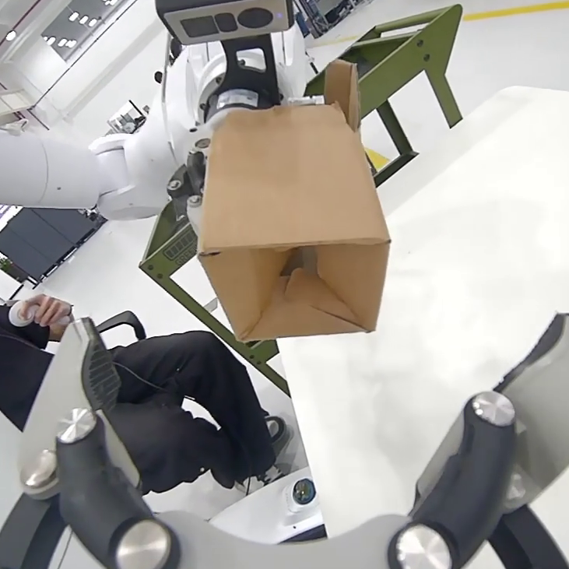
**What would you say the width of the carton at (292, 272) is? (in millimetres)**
83 millimetres

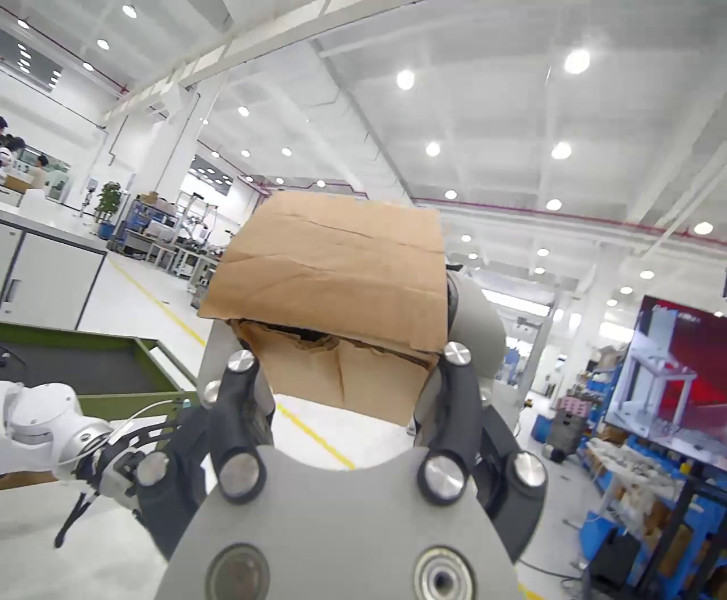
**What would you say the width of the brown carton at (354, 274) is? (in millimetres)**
78 millimetres

